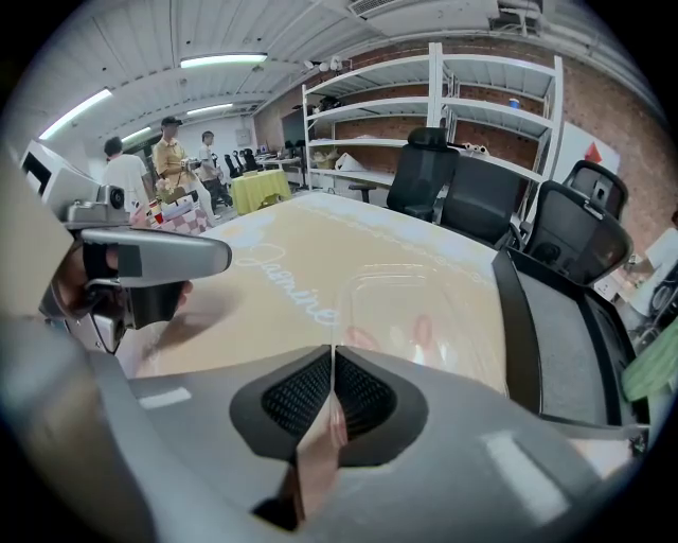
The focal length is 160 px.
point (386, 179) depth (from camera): 168.0 cm
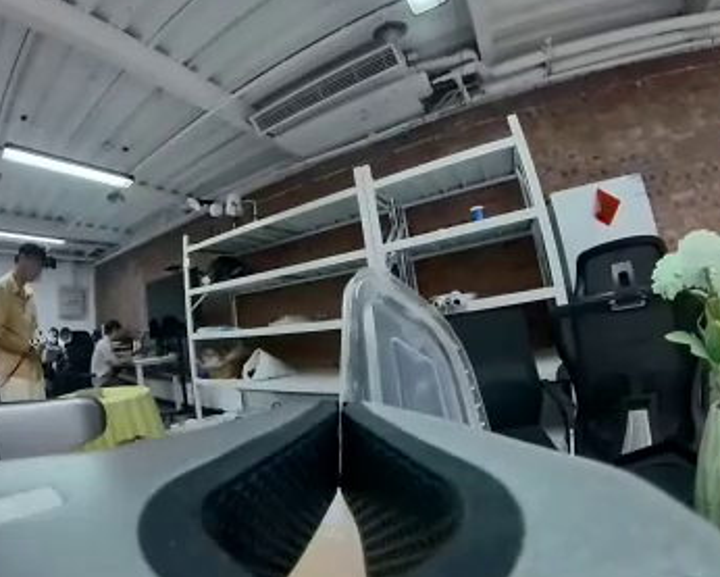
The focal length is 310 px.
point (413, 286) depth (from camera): 234.9 cm
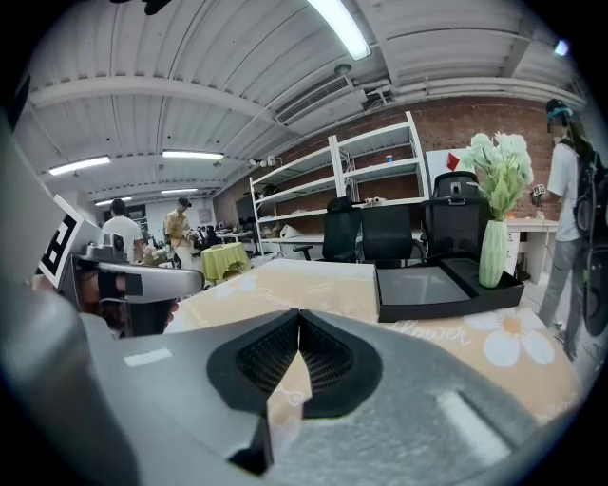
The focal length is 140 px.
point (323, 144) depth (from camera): 235.1 cm
